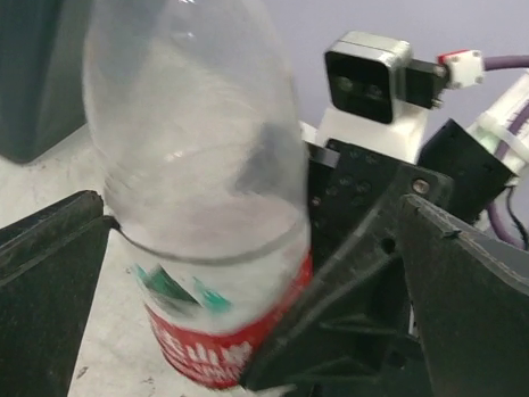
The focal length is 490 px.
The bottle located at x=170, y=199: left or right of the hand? That's left.
